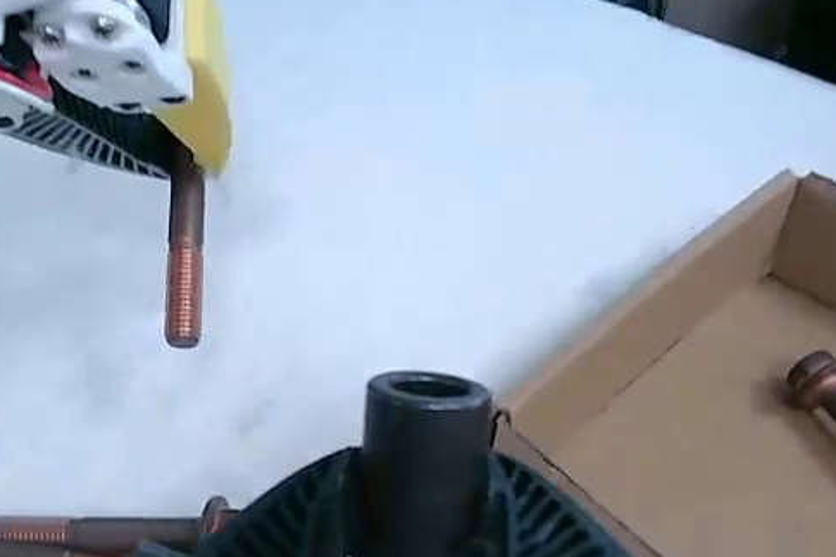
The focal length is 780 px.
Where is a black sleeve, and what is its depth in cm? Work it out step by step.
Location: (423, 421)
Edges: (360, 495), (487, 506)
Apparent span = √((487 − 360)² + (506 − 495)²) = 127 px
Real span ≈ 2.1 cm
Distance from the camera = focal length × real span / apparent span = 780 × 2.1 / 127 = 12.9 cm
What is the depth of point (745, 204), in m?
0.257
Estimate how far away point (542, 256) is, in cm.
29.2
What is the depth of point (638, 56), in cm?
39.8
